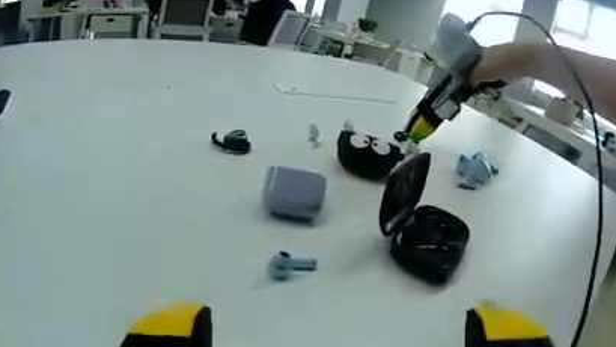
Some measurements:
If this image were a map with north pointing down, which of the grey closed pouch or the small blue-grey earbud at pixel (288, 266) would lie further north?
the small blue-grey earbud
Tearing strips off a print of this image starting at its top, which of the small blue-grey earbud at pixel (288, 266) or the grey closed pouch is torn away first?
the grey closed pouch
